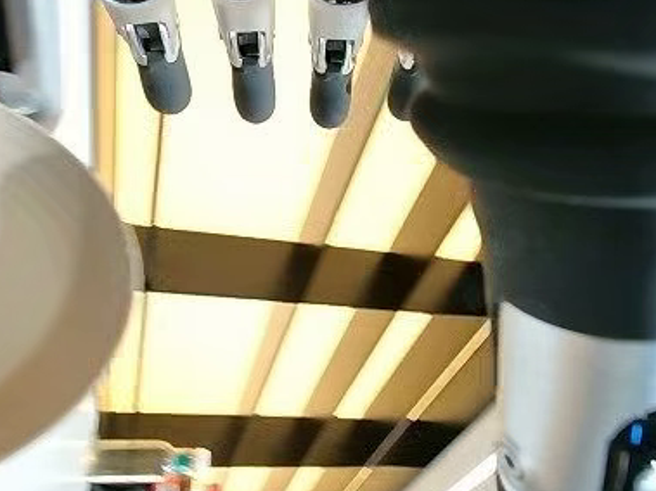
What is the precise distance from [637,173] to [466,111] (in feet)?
0.062

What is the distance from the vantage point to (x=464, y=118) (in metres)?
0.065

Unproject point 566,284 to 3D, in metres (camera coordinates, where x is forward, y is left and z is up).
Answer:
(0.069, -0.029, -0.005)

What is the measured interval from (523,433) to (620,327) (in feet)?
0.081

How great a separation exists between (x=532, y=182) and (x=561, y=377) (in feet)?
0.095

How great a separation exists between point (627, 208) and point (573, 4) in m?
0.022

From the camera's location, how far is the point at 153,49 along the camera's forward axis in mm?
149

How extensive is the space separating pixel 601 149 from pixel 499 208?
1.4 centimetres

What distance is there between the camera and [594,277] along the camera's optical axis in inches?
2.61

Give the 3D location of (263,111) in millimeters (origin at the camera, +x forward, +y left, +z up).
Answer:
(195, 24, 49)

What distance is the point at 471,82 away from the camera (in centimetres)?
6.2

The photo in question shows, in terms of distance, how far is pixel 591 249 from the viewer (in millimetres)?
65

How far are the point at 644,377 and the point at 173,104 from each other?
0.146 metres

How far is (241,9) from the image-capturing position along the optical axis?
0.150 m

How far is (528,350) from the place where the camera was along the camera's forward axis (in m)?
0.078

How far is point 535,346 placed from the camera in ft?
0.251

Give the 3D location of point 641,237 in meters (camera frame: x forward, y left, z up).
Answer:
(0.061, -0.034, 0.001)

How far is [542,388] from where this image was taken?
7.8 centimetres
